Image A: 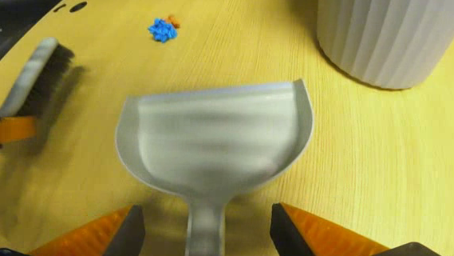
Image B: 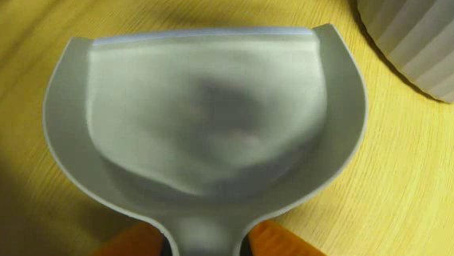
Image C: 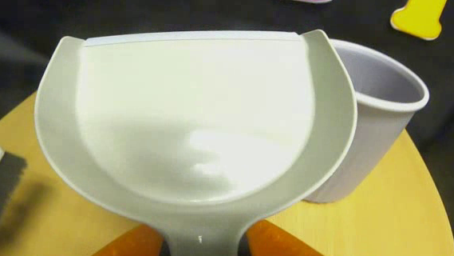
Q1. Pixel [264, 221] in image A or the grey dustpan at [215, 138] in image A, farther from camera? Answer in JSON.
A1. {"result": "grey dustpan at [215, 138] in image A"}

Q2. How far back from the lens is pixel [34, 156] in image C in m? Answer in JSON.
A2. {"result_m": 0.340}

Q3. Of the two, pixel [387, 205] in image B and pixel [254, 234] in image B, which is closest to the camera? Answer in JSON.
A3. {"result": "pixel [254, 234] in image B"}

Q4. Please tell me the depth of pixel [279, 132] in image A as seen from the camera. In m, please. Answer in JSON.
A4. {"result_m": 0.258}

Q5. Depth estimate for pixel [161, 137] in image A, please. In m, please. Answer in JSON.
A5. {"result_m": 0.269}

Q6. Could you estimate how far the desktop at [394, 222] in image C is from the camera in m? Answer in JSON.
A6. {"result_m": 0.319}

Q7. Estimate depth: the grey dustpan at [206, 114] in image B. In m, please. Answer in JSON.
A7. {"result_m": 0.163}

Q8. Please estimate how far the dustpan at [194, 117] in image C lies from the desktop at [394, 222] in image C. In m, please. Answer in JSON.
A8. {"result_m": 0.380}

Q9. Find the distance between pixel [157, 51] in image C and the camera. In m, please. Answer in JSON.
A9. {"result_m": 0.161}

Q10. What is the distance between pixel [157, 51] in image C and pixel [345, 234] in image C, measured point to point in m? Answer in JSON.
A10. {"result_m": 0.355}

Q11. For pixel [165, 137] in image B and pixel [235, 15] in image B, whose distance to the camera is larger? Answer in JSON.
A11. {"result": "pixel [235, 15] in image B"}

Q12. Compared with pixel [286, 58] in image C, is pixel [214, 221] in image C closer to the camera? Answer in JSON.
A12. {"result": true}

